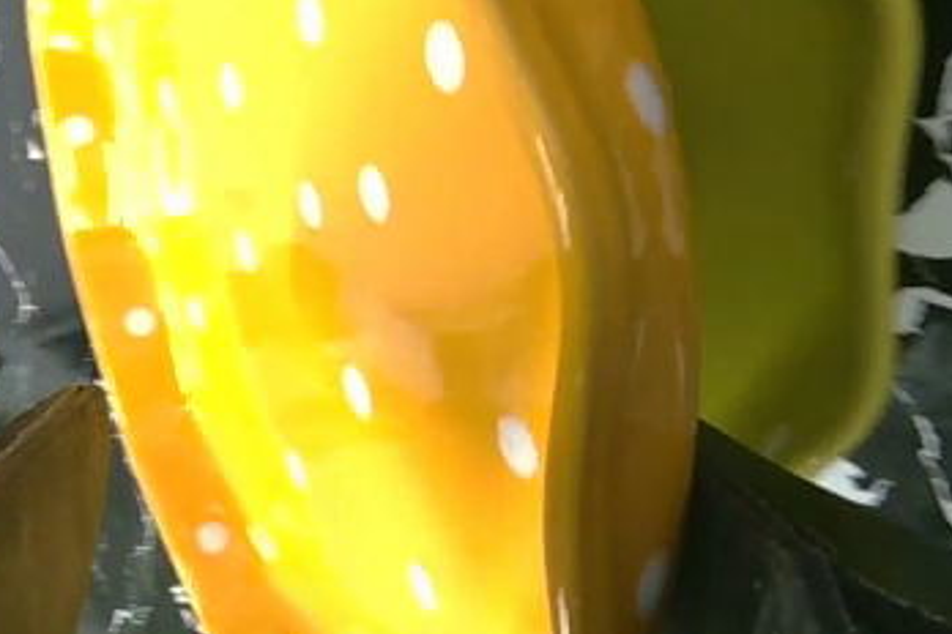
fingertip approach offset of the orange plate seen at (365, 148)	32 mm
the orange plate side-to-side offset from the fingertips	2 mm right
